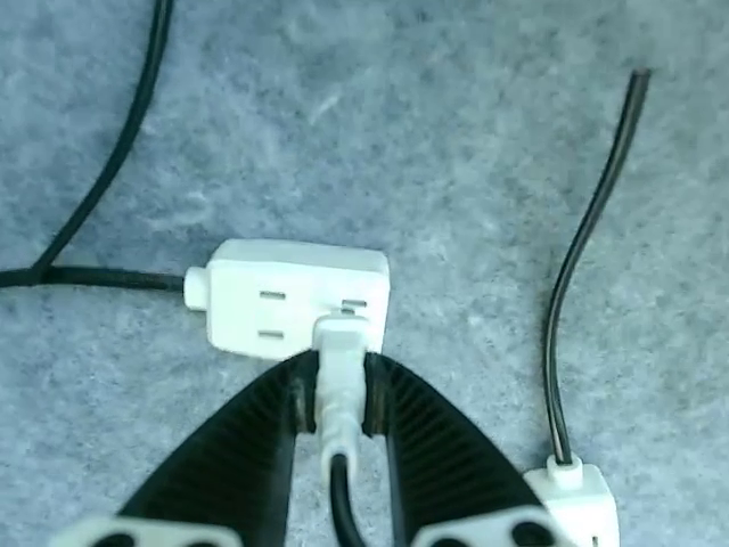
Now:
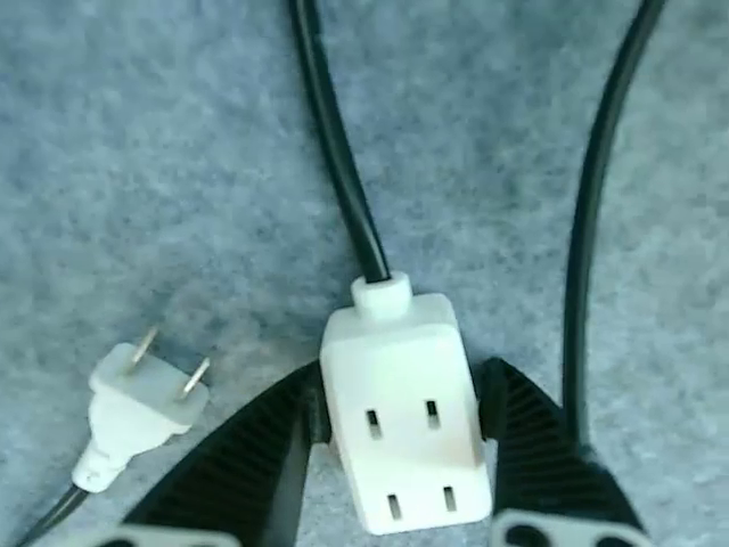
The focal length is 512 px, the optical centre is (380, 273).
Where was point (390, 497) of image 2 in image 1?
out of view
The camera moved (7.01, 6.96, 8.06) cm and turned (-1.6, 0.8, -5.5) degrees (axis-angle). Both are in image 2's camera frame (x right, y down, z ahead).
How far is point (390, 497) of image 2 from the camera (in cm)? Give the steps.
Same point in image 1: out of view, so can't triangulate
Estimated depth ≈ 11.4 cm
